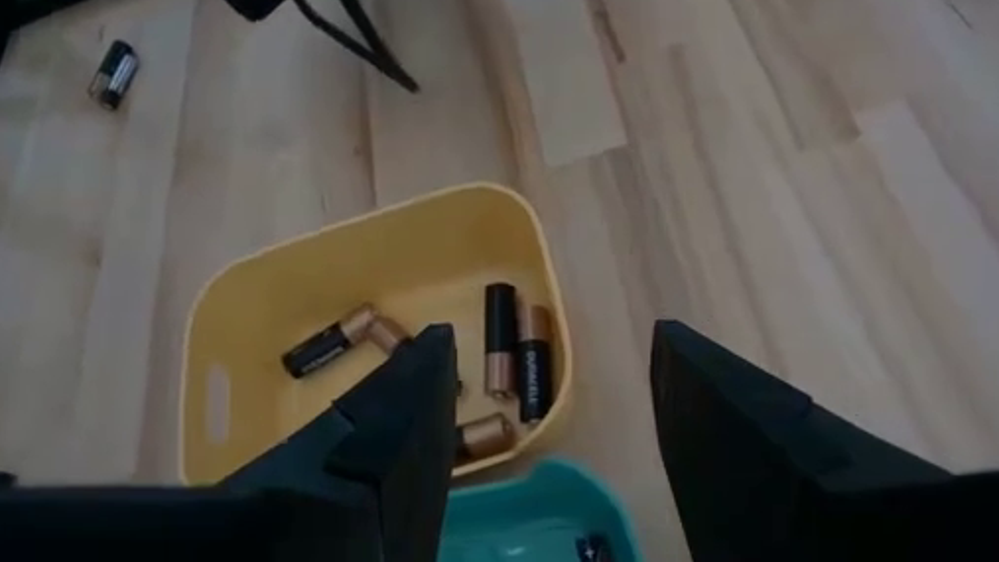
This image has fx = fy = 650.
how much left or right till im lined up with the yellow tray near (221, 393)
(in millimeters)
Write 'not visible' for anything that's not in the picture.
Answer: left by 122mm
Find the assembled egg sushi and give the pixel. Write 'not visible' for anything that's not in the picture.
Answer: not visible
